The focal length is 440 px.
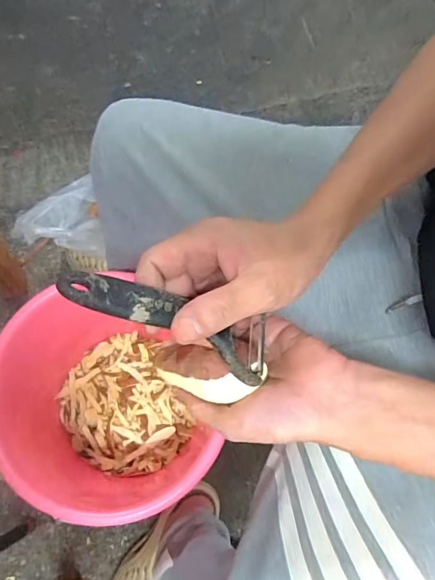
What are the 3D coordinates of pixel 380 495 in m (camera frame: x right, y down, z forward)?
(0.142, 0.180, 0.381)

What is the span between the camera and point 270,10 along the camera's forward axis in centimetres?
132.3

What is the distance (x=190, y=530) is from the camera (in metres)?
0.67

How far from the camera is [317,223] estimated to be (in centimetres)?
30.4

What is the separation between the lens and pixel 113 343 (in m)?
0.86

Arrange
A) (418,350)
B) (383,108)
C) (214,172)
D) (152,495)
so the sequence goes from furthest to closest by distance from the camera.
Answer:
1. (152,495)
2. (214,172)
3. (418,350)
4. (383,108)

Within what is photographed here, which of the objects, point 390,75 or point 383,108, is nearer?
point 383,108

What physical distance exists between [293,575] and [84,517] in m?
0.29

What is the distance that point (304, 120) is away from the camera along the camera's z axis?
1.21 m

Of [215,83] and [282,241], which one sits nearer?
[282,241]

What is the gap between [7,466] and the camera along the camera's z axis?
53.8 cm

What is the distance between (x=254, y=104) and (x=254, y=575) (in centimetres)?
111.8

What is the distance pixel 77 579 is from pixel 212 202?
0.78 m

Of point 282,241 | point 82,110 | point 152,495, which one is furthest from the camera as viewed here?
point 82,110

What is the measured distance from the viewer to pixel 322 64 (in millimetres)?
1271

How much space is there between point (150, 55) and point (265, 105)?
1.145 feet

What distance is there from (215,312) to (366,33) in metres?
1.35

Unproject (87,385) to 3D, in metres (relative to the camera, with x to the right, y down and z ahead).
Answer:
(-0.263, 0.193, 0.851)

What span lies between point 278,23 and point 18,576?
1.51 meters

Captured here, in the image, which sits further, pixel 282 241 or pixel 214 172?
pixel 214 172

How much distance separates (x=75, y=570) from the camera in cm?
80.3

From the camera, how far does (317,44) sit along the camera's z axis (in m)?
1.32

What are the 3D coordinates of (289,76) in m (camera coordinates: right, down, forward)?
(0.189, -0.571, 1.244)
